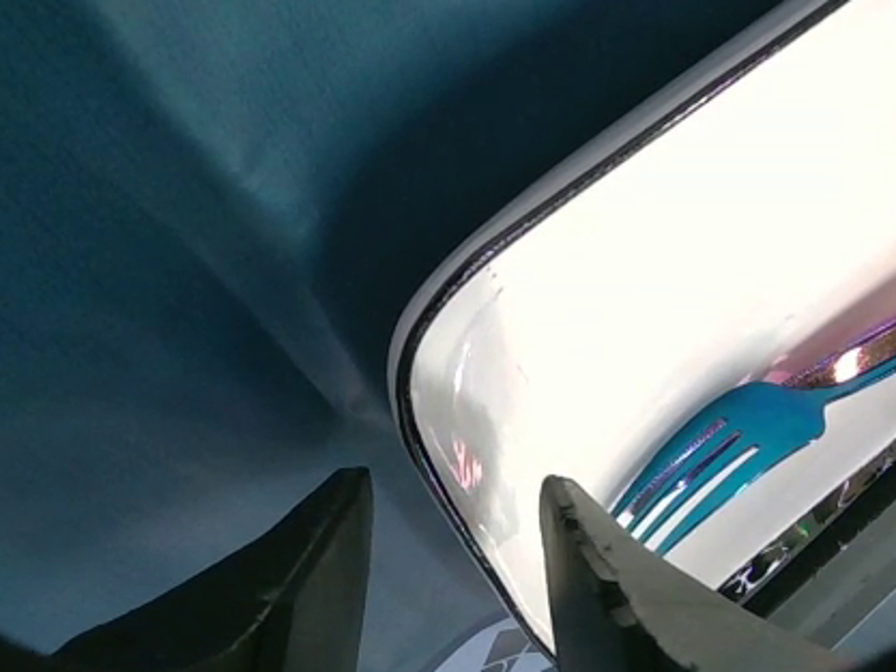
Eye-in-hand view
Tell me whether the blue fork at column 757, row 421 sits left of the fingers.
no
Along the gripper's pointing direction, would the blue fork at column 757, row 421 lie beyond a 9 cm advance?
no
